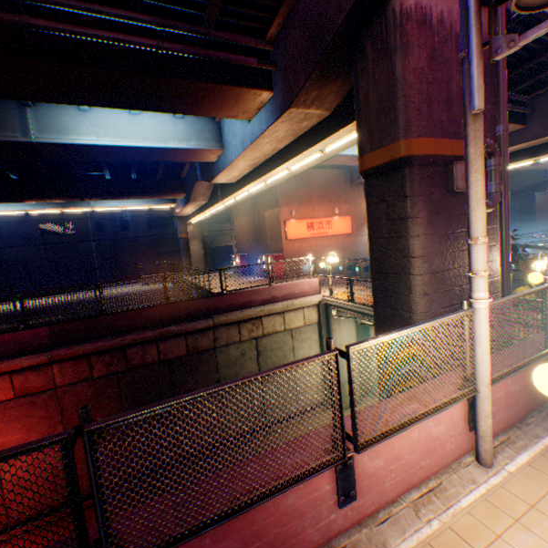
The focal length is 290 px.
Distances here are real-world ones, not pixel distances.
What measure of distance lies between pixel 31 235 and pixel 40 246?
5.27 ft

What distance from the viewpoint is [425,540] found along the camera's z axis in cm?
326

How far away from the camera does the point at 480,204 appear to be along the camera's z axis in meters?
3.67

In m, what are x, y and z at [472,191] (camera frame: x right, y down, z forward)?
(2.52, -1.06, 3.68)

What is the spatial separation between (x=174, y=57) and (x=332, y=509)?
976cm

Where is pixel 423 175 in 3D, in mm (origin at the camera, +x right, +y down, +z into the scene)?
(2979, -1967, 5771)

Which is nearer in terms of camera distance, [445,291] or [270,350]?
[445,291]

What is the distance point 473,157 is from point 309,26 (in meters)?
5.59

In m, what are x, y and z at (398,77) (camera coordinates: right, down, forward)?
(2.37, -3.77, 5.50)

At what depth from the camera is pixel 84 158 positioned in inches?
503

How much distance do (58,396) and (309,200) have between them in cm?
2059

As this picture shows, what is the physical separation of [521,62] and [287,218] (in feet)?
51.2

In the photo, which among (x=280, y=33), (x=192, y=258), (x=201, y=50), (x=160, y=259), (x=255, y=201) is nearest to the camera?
(x=201, y=50)

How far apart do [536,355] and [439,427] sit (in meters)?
2.19

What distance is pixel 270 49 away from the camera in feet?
27.1

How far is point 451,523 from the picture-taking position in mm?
3409

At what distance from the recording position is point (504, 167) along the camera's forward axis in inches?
251

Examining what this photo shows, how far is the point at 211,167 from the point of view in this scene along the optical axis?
15888 mm

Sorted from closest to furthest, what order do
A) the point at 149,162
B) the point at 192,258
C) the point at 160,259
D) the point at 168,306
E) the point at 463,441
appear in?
the point at 463,441, the point at 168,306, the point at 149,162, the point at 192,258, the point at 160,259

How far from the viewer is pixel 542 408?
516cm

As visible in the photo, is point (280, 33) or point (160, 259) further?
point (160, 259)

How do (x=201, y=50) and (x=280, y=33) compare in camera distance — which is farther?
(x=280, y=33)

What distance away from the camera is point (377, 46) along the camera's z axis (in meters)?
5.76
